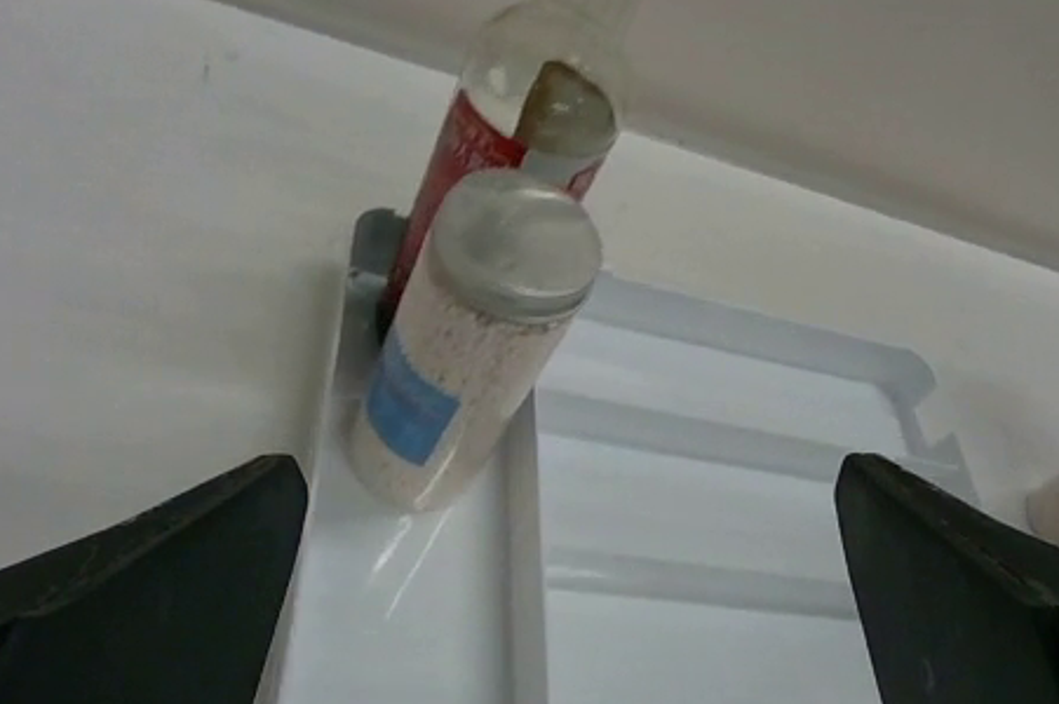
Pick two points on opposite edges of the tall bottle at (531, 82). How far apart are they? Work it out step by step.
True span ~ 5.8 cm
Edges: (469, 59), (621, 115)
Span in pixels = sqrt((621 - 469)**2 + (115 - 59)**2) = 162 px
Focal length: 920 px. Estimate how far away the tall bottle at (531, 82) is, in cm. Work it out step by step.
Depth = focal length * true span / span in pixels = 920 * 5.8 / 162 = 32.9 cm
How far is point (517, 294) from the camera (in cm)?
29.2
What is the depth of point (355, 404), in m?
0.408
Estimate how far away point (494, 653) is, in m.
0.374
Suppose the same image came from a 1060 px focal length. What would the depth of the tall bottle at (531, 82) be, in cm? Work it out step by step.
Depth = focal length * true span / span in pixels = 1060 * 5.8 / 162 = 38.0 cm
